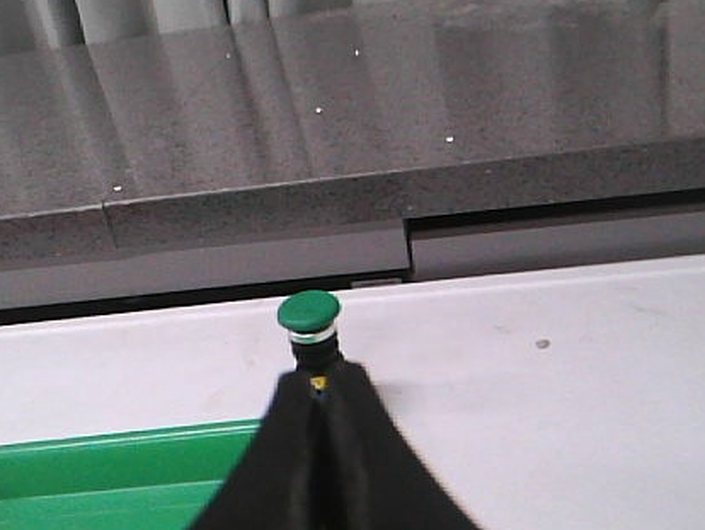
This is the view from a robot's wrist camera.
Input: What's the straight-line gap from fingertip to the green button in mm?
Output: approximately 362 mm
